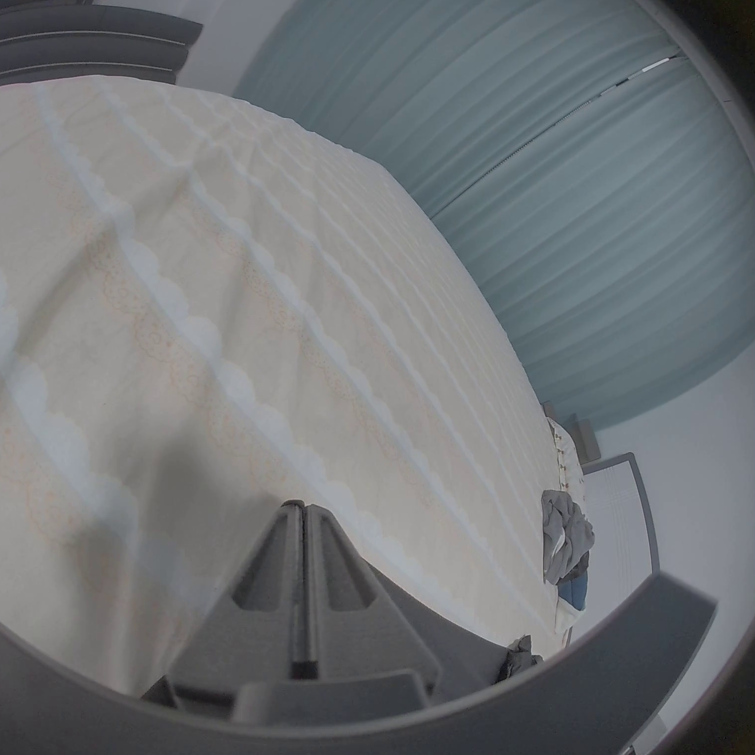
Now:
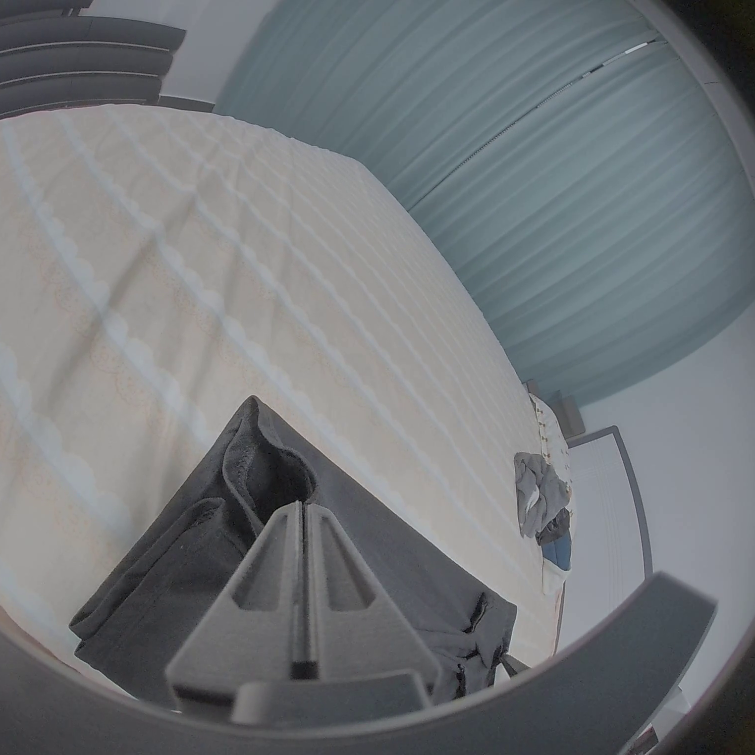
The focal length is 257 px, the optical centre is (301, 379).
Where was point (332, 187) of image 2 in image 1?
[360, 186]
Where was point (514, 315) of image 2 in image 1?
[535, 334]
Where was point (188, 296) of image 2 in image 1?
[160, 328]
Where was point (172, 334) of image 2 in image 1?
[124, 403]
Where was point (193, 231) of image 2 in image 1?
[181, 221]
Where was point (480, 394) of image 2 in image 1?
[516, 431]
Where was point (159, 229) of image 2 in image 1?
[127, 215]
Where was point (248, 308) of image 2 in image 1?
[260, 347]
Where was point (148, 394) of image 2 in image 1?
[82, 524]
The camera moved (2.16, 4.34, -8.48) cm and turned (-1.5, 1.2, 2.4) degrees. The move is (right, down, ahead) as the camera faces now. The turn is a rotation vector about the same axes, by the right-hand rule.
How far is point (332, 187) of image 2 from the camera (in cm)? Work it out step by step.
In image 1: (360, 186)
Lens distortion: too large to triangulate
Estimated depth ≈ 52.3 cm
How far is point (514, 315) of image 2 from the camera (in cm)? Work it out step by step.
In image 1: (535, 334)
Lens distortion: too large to triangulate
Estimated depth ≈ 119.8 cm
